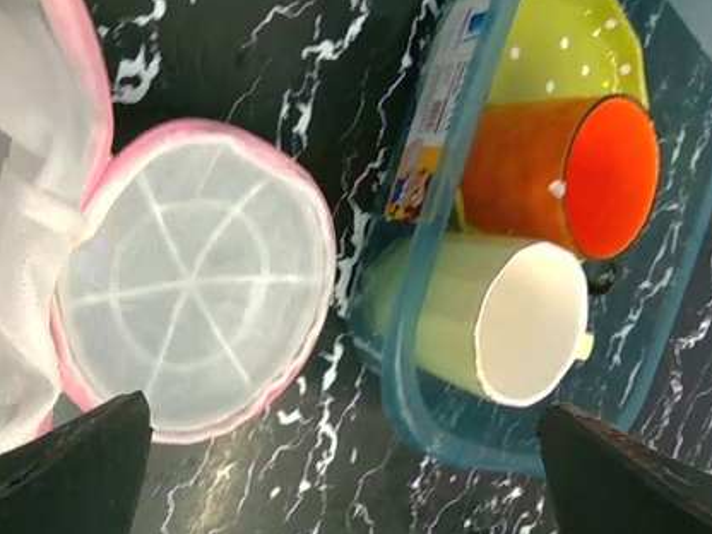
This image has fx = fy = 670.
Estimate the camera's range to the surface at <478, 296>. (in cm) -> 31.1 cm
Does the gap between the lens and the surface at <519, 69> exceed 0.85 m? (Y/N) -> N
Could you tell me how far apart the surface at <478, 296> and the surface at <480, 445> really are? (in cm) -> 10.6 cm
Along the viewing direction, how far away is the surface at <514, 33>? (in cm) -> 41.9 cm
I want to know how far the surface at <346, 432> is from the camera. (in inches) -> 16.5 in
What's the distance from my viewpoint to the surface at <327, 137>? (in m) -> 0.379 m
